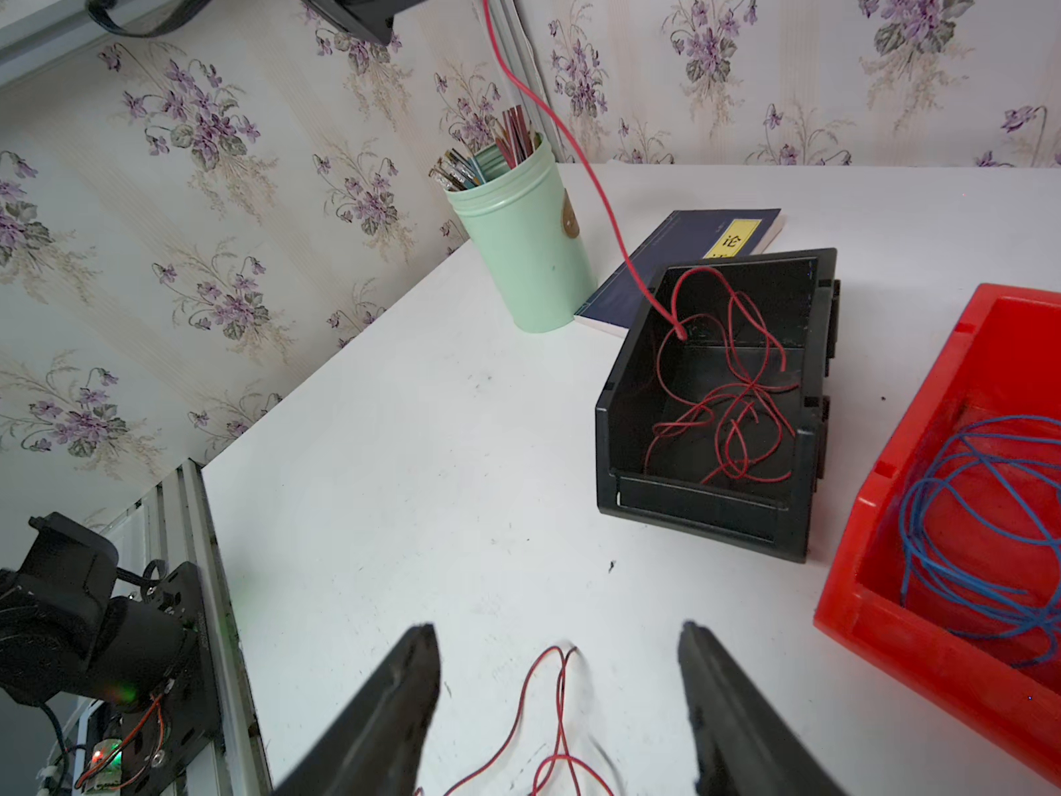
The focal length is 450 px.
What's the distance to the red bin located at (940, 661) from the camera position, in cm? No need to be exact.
~18 cm
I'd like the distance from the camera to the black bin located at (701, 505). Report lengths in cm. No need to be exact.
~26 cm
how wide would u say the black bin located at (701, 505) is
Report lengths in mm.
~123 mm
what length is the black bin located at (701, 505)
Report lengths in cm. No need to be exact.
~18 cm
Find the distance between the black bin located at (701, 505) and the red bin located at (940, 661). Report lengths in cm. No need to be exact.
~11 cm
